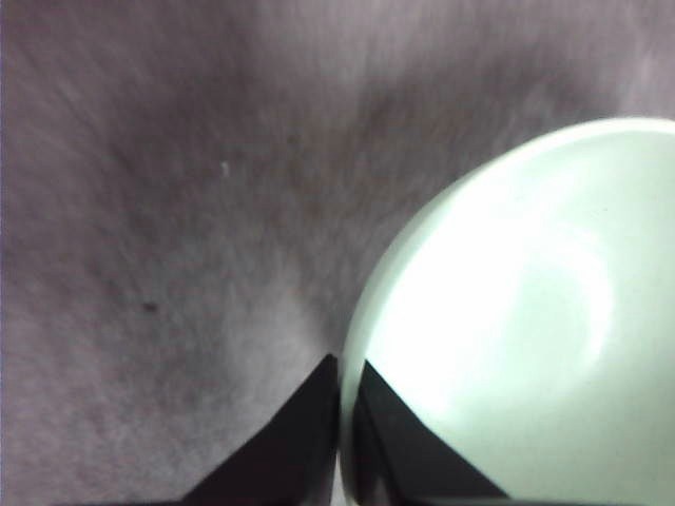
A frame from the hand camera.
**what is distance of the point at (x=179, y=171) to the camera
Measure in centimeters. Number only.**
14.3

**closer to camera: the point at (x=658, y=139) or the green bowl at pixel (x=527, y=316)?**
point at (x=658, y=139)

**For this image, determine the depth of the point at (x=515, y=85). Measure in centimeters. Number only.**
17.1

